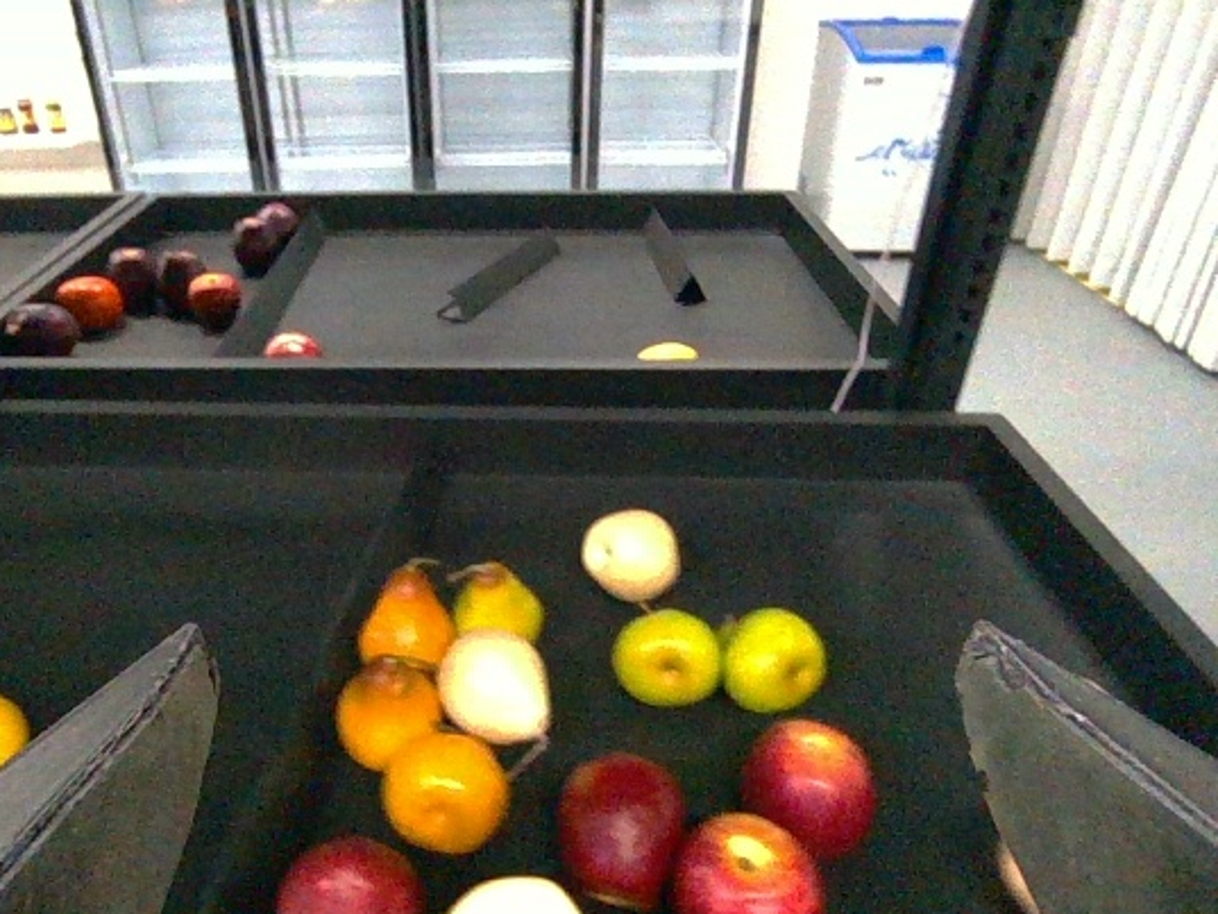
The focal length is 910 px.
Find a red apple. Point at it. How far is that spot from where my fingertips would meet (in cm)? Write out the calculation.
Where the fingertips would meet: pixel (564, 649), depth ≈ 10.0 cm
Red apple: pixel (620, 808), depth ≈ 52.1 cm
Ahead = object depth - fingertip depth = 52.1 - 10.0 = 42.1 cm
Right of the fingertips ≈ 6.6 cm
Down from the fingertips ≈ 18.7 cm
Total distance = √(ahead² + right² + down²) = √(42.1² + 6.6² + 18.7²) = 46.5 cm
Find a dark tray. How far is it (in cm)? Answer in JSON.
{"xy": [908, 547], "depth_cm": 80.8}
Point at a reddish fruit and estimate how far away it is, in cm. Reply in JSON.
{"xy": [806, 774], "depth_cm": 53.8}
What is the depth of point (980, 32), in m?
0.717
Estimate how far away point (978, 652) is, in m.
0.096
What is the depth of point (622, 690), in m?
0.683
